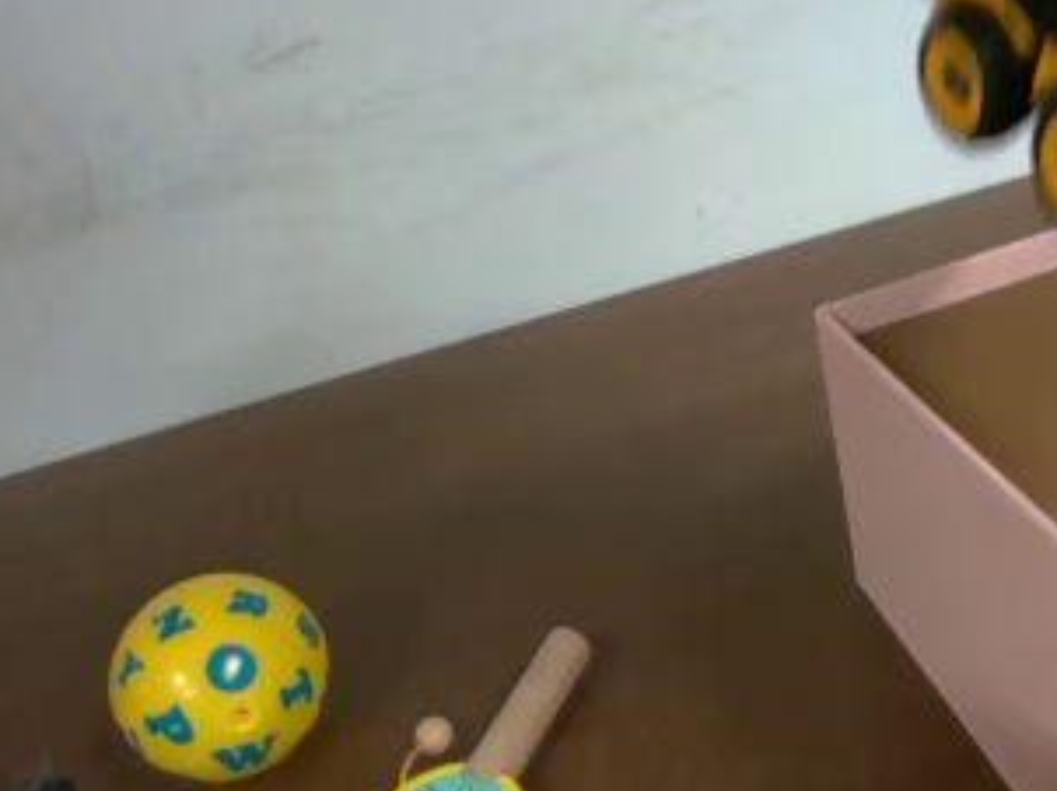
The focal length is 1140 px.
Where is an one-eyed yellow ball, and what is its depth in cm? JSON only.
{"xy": [225, 649], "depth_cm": 33.1}
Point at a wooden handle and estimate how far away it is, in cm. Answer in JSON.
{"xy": [537, 701], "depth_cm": 34.6}
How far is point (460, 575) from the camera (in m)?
0.436
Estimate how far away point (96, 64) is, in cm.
52.9
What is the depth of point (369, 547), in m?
0.467
